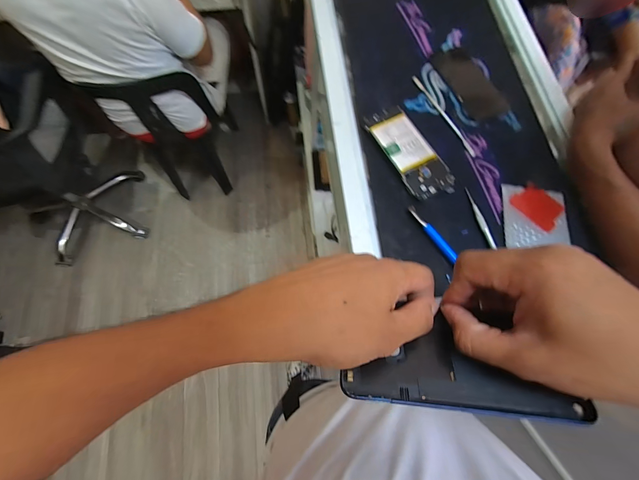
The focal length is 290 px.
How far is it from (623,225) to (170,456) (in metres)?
1.577

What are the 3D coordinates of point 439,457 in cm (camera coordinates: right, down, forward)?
(10.2, 18.5, 24.4)

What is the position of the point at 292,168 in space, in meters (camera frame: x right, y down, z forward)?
(-0.150, -0.405, 1.623)

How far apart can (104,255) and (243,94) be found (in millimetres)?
1137

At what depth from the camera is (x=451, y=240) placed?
0.400 meters

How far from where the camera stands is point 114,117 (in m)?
1.000

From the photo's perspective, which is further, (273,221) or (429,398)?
(273,221)

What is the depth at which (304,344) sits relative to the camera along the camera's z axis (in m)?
0.162

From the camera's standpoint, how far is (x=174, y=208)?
1532mm

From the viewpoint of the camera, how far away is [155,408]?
123.1 centimetres

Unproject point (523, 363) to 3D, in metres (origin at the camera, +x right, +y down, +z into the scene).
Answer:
(0.123, 0.075, 0.173)

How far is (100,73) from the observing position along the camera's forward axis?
833 millimetres

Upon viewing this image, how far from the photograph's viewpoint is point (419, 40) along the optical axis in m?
0.512

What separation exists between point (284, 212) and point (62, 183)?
90.4 centimetres

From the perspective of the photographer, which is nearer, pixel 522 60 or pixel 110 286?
pixel 522 60

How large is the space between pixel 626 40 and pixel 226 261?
2001 mm

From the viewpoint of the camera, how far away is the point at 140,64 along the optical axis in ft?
2.706

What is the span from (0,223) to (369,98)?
79.07 inches

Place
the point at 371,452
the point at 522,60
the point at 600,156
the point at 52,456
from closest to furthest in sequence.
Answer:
the point at 52,456, the point at 371,452, the point at 600,156, the point at 522,60

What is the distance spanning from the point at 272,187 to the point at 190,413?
1130 mm

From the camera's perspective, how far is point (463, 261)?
0.664 ft

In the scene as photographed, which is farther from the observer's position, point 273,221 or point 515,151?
point 273,221

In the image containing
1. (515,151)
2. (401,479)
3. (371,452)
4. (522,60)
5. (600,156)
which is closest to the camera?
(401,479)
